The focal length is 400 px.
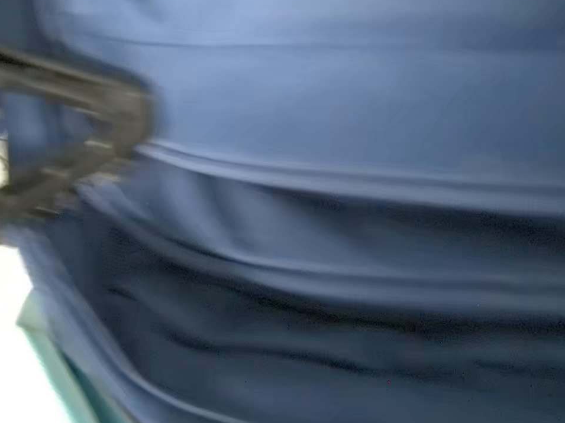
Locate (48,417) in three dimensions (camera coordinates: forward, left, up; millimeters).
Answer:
(203, 135, -113)

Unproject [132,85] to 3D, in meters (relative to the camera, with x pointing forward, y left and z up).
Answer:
(0.093, 0.037, 0.029)

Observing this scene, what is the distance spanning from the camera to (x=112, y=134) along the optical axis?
0.297 ft

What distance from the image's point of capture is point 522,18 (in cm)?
8.6

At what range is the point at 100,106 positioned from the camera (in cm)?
9.0

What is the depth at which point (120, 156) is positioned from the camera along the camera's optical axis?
0.092 meters

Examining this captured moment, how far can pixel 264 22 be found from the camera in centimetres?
9.0

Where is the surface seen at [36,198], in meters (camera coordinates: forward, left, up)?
(0.086, 0.059, 0.003)

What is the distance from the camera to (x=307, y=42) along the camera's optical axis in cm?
8.9

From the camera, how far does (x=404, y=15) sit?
0.283ft

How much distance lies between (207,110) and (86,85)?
30 mm

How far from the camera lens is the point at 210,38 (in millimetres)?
93

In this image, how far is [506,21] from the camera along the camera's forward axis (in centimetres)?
8.6
